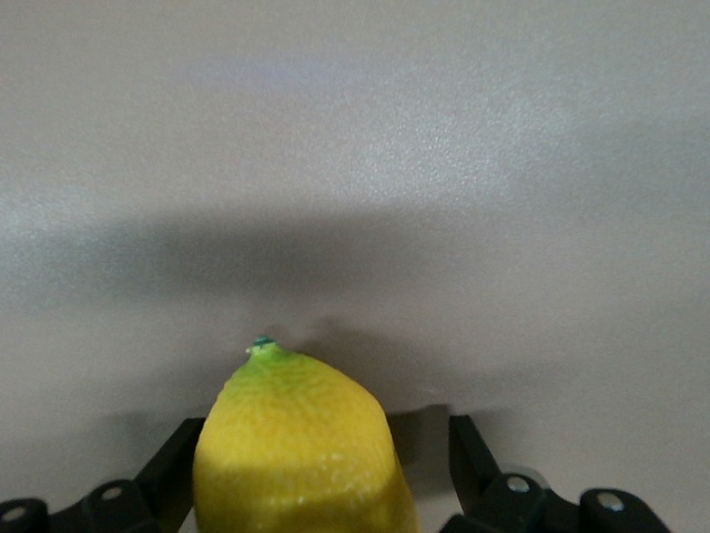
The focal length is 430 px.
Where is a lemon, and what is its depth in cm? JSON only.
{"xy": [296, 455], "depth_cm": 10.4}
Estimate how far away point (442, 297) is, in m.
0.15
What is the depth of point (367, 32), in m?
0.13
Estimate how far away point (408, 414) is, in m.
0.15
